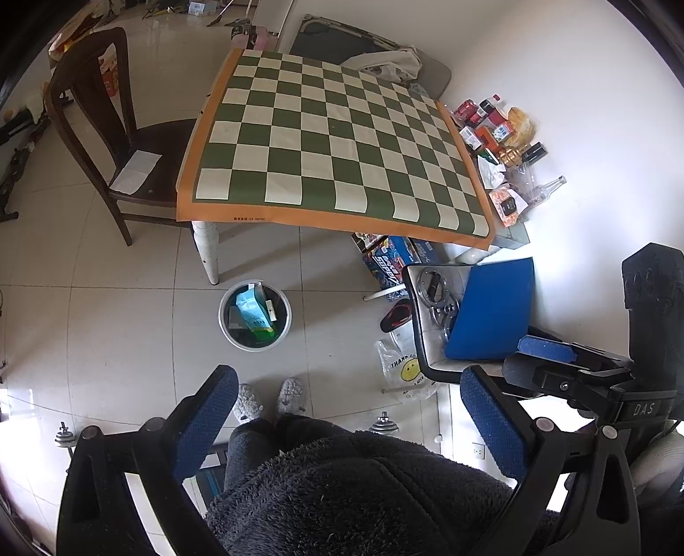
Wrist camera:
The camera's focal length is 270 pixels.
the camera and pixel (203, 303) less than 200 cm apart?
Yes.
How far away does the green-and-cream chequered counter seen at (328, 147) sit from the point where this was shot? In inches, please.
23.9 in.
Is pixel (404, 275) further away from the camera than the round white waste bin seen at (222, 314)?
Yes.
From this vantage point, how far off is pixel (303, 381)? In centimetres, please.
110.1 cm.
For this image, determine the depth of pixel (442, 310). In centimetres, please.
95.6 cm.
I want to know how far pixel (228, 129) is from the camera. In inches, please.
20.2 in.
